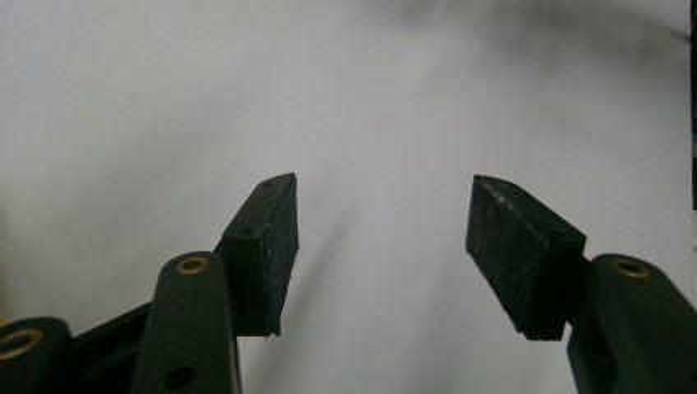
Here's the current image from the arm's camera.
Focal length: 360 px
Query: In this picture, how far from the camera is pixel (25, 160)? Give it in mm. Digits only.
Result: 150
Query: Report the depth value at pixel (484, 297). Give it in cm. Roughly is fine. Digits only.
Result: 17
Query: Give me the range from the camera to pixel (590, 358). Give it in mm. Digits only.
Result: 66
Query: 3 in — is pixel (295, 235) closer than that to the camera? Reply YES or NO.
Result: NO
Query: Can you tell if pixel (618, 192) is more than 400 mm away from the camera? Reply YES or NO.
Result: NO
